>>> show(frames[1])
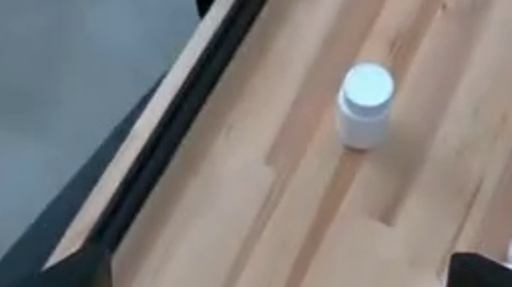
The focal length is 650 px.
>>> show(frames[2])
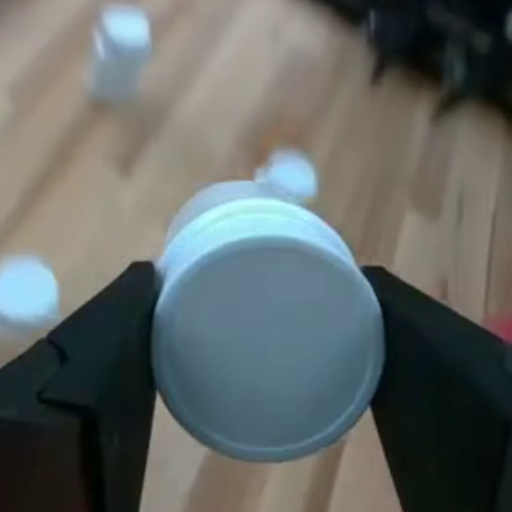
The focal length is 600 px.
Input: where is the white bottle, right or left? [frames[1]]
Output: Right
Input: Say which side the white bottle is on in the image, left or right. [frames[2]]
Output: Left
